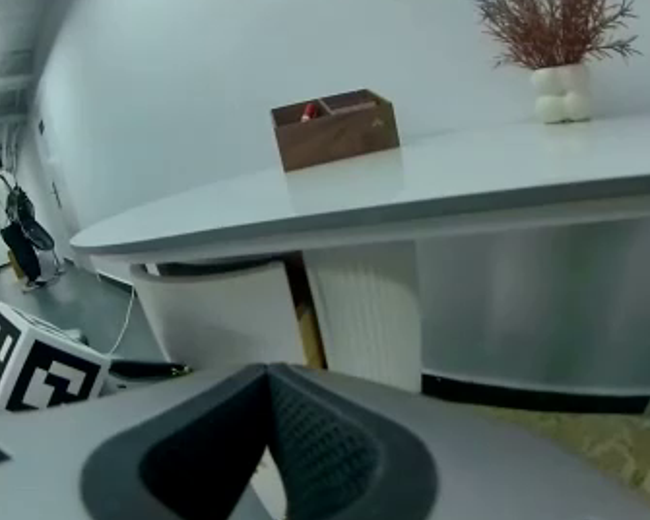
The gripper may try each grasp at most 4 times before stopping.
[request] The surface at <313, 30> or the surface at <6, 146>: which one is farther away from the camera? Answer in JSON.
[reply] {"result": "surface at <6, 146>"}
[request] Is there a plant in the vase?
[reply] Yes, there is a reddish-brown plant in the vase.
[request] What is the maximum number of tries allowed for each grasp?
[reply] 4 tries
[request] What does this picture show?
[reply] It shows a room seen past dark gripper fingers, with a white table against a pale wall and a few items on top of it.
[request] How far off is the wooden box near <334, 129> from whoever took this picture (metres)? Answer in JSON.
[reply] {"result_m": 0.433}
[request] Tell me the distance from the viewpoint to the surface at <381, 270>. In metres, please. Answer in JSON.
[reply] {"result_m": 0.333}
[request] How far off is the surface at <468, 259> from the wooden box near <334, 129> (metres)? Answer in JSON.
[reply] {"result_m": 0.433}
